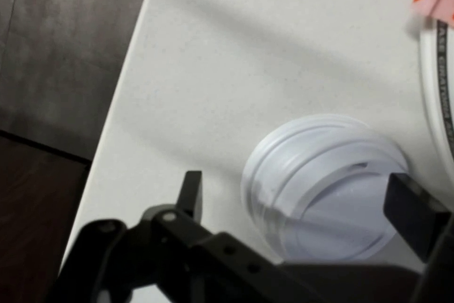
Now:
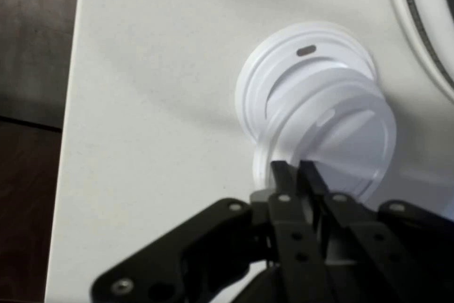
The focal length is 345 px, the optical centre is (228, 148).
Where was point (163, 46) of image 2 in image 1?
[193, 150]
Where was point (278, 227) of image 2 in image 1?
on the gripper
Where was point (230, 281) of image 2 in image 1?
on the gripper
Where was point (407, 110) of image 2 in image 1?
hidden
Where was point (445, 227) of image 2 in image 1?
on the gripper
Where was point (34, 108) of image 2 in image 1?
[49, 131]
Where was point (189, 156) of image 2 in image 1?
hidden
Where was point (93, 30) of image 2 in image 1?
[124, 128]
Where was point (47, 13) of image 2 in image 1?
[77, 44]
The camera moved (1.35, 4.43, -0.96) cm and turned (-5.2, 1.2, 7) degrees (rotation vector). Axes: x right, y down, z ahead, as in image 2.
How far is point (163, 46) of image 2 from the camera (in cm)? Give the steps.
In image 1: (193, 150)
Lens distortion: small
Without the rotation = (193, 150) rotated by (5.2, -1.2, -7) degrees = (184, 123)
Disparity in y = 123 - 46 = 77 px
Pixels from centre = 123 - 148 = -25 px
Depth = (focal length × move down - pixels from centre × move ahead) / disparity = (345 × 4.43 - (-25) × (-0.96)) / 77 = (1528.35 - 24) / 77 = 1504.35 / 77 = 19.5 cm
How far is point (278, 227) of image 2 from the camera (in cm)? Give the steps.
In image 1: it moves with the camera, so can't triangulate
Estimated depth ≈ 10.2 cm
